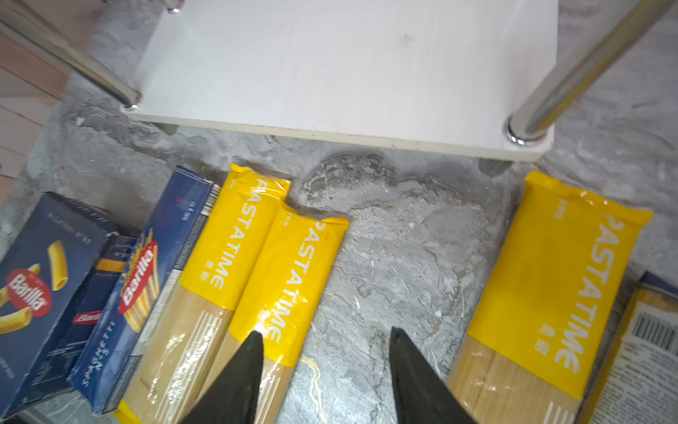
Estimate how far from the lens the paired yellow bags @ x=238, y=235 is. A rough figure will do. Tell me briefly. The distance from the camera to the paired yellow bags @ x=238, y=235 is 28cm.
